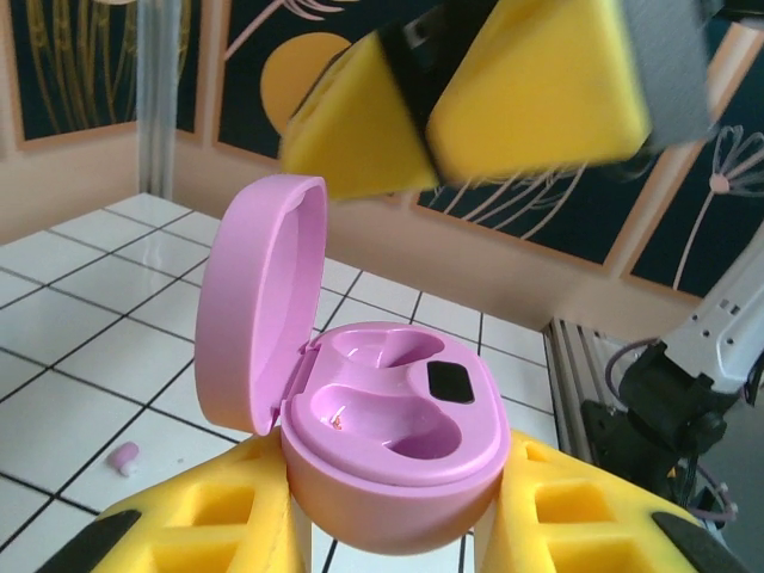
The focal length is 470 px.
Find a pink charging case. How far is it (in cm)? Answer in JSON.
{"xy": [396, 430], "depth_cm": 8.2}
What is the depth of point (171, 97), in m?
0.76
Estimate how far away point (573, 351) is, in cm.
70.9
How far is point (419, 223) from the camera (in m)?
0.77
